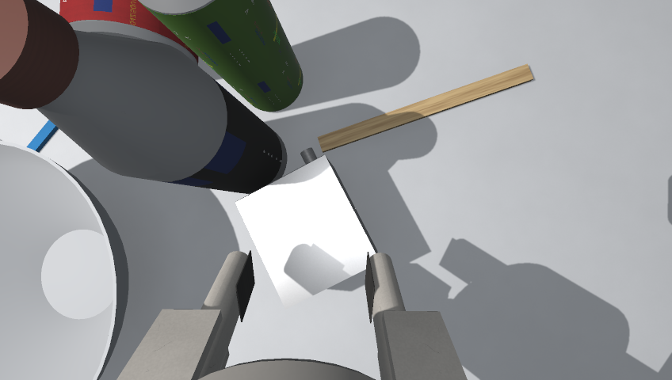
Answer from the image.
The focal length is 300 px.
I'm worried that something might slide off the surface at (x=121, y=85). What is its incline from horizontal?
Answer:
Approx. 65°.
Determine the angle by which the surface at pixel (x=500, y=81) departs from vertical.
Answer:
Approx. 90°.
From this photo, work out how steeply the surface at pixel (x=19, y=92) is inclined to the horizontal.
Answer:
Approx. 90°.
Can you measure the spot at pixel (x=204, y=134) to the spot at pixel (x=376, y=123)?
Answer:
Approx. 146mm.
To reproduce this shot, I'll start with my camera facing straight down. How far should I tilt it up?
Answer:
Approx. 7°.
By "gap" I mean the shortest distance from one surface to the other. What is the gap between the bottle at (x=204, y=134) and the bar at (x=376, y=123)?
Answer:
Approx. 29mm.
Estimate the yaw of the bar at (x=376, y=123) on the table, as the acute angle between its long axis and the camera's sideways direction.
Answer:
Approx. 18°.
